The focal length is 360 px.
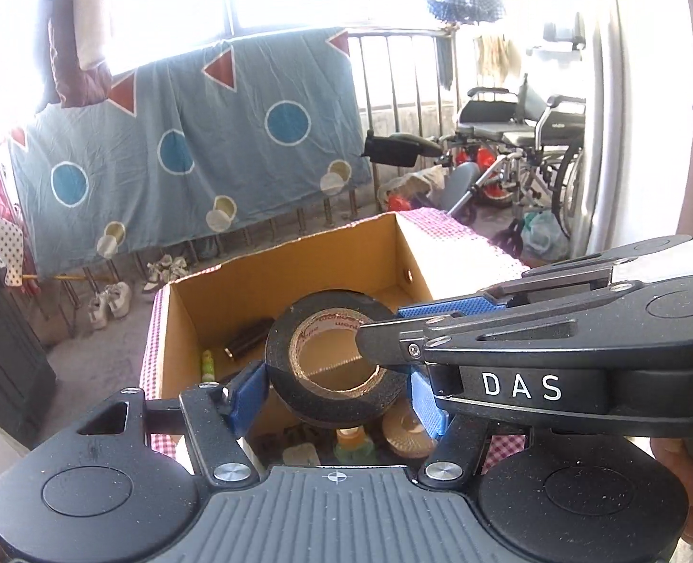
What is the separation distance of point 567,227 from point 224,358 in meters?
1.290

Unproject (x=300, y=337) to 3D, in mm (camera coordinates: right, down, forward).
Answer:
(-19, 23, 148)

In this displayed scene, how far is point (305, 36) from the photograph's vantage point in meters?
1.245

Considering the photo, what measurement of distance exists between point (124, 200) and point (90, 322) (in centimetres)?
53.9

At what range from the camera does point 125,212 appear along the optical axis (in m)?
1.302

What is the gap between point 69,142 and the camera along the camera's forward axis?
3.486ft

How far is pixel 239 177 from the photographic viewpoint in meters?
1.435

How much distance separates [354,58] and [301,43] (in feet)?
0.846

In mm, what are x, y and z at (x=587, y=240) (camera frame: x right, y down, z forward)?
(846, -145, 1043)

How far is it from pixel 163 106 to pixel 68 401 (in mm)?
1165

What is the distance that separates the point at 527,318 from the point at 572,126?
1385 mm

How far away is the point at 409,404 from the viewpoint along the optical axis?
0.271m

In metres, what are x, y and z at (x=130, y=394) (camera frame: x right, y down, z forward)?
(-0.061, 0.032, 0.084)

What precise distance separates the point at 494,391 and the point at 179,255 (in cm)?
162.8

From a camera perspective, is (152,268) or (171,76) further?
(152,268)

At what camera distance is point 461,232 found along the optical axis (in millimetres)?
574

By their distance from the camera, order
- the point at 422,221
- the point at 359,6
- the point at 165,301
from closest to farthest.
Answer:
the point at 165,301, the point at 422,221, the point at 359,6

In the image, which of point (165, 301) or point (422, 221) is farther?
point (422, 221)

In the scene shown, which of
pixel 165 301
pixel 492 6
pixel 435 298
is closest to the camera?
pixel 165 301

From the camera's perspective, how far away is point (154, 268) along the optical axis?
4.615 feet

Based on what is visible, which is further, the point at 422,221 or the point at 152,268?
the point at 152,268

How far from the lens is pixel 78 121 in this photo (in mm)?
1044

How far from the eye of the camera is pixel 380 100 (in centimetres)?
153.5
